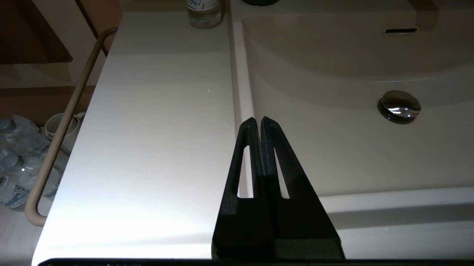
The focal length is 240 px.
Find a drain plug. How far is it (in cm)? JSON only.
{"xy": [399, 106], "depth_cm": 45.4}
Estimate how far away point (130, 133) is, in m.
0.389
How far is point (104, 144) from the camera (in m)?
0.378
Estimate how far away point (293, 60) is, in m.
0.514
